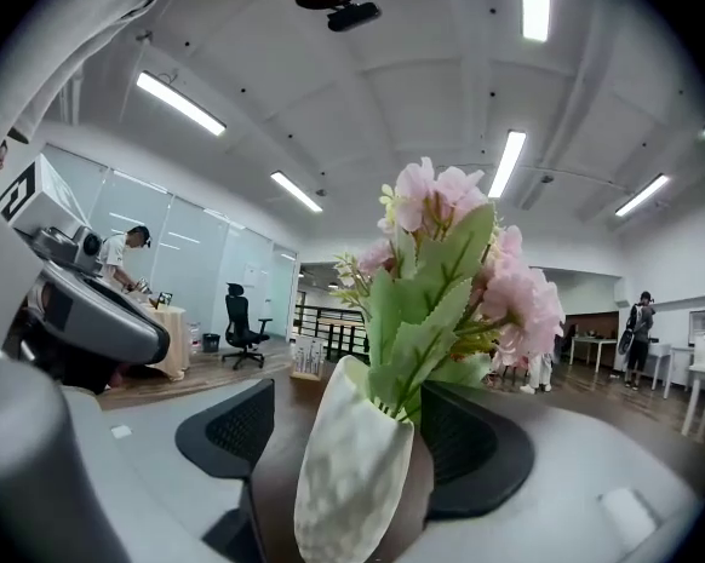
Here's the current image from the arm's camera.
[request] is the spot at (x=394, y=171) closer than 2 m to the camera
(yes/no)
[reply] no
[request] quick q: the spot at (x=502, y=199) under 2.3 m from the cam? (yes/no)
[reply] no
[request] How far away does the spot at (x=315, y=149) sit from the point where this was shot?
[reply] Its depth is about 2.88 m.
